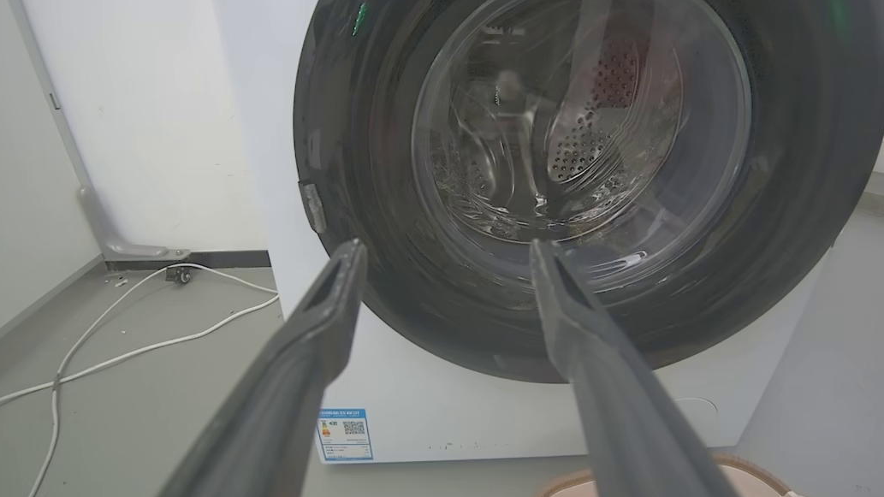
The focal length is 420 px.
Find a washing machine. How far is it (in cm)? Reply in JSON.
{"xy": [595, 90], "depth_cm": 41.7}
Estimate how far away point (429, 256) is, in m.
0.44
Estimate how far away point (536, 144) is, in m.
0.45
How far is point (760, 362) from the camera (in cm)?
53.8
